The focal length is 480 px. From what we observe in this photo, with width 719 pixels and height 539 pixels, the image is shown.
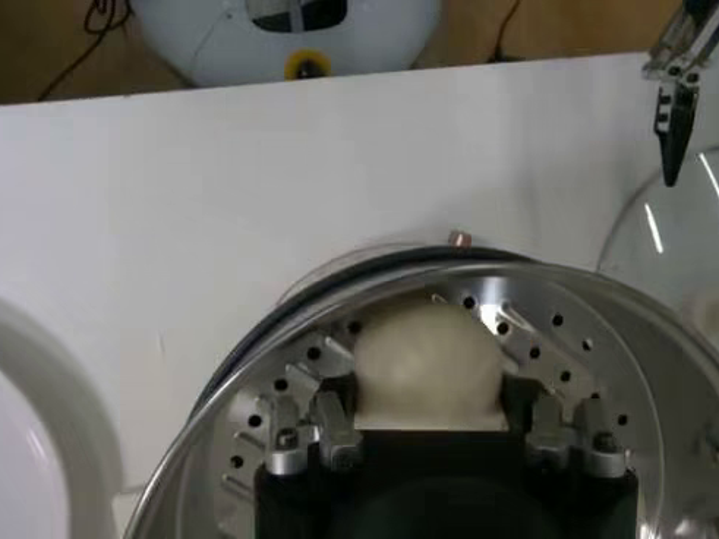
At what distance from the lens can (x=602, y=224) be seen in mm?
413

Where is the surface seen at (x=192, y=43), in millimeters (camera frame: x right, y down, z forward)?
(-281, -384, 843)

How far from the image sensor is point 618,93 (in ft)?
1.325

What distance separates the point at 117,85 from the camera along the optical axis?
3.248ft

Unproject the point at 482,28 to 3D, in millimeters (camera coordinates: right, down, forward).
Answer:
(274, -534, 1039)

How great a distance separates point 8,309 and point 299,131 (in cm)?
24.9

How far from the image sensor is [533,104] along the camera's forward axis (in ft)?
1.302

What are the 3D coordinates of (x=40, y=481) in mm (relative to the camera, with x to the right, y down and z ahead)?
(-234, 156, 375)

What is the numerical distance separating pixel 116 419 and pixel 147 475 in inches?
2.02

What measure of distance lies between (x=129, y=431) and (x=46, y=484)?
6.3cm

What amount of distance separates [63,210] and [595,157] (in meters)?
0.428

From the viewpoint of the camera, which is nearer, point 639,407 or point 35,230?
point 639,407

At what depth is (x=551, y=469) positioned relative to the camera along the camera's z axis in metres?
0.142

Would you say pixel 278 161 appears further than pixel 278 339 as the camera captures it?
Yes

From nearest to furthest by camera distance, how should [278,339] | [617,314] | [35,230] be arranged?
[278,339], [617,314], [35,230]

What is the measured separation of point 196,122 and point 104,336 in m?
0.175

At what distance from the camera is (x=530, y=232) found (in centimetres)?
40.4

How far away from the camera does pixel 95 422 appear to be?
386 millimetres

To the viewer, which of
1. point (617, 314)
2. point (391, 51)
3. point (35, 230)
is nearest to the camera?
point (617, 314)

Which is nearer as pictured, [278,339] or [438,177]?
[278,339]

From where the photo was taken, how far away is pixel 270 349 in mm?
181

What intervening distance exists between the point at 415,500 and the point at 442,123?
0.325 metres

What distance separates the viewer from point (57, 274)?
37.2 centimetres
